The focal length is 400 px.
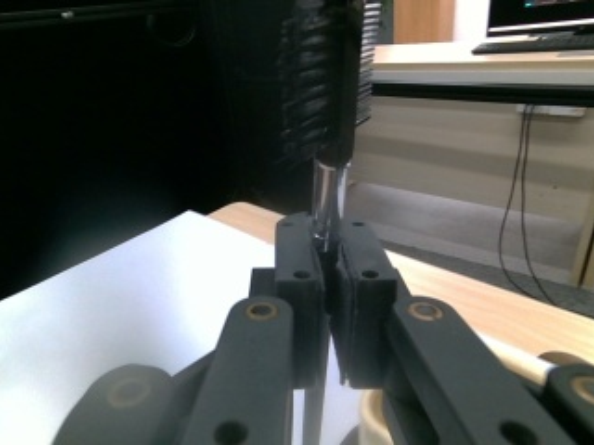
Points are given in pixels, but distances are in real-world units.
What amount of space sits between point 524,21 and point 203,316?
5.185ft

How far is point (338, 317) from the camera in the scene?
0.087 m

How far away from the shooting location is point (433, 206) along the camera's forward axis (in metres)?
1.619

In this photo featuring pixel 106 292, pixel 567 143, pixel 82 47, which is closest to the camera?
pixel 106 292

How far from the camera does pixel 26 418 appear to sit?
339mm

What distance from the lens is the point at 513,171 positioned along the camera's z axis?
52.84 inches

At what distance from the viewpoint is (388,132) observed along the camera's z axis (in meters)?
1.580

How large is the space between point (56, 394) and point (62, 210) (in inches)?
31.08

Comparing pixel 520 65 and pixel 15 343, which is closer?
pixel 15 343

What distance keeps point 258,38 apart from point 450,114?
0.692 m

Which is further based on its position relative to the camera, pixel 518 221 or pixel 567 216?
pixel 518 221

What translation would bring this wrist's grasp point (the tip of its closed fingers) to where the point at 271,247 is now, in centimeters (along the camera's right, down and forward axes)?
(-4.0, 2.7, 43.2)

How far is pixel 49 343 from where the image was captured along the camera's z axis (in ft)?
1.377

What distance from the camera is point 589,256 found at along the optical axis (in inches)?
52.62

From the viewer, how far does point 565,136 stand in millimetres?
1211

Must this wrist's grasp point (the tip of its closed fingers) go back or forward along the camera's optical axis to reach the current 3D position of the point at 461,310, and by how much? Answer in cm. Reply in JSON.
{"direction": "forward", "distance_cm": 31.4}

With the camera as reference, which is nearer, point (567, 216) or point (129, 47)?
point (129, 47)

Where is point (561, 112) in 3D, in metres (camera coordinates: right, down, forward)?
(0.769, -0.322, 1.187)

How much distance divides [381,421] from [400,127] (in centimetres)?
146.6

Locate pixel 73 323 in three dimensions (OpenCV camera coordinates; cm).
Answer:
(-25.3, 11.4, 44.7)

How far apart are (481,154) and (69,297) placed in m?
1.315

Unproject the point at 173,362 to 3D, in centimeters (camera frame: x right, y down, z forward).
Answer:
(-11.7, 13.3, 37.9)

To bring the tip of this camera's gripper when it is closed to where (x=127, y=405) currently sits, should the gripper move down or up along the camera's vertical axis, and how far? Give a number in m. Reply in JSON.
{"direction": "down", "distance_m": 0.017}

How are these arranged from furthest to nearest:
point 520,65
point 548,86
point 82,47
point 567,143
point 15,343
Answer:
point 567,143 > point 520,65 > point 82,47 > point 548,86 > point 15,343

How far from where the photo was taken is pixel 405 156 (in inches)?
62.07

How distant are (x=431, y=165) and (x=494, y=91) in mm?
602

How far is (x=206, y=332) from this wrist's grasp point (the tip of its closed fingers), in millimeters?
333
